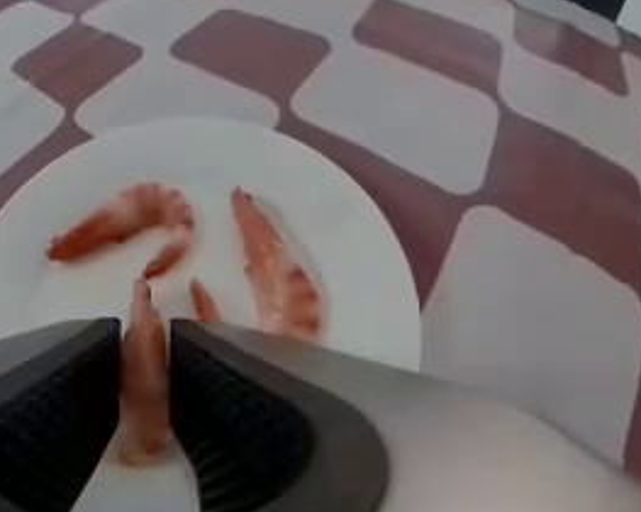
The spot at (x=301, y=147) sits 5.5 inches from the camera.
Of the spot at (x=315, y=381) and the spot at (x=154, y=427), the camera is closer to the spot at (x=315, y=381).
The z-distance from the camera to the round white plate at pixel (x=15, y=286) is 4.0 inches.
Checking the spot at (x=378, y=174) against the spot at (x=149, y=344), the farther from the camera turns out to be the spot at (x=378, y=174).
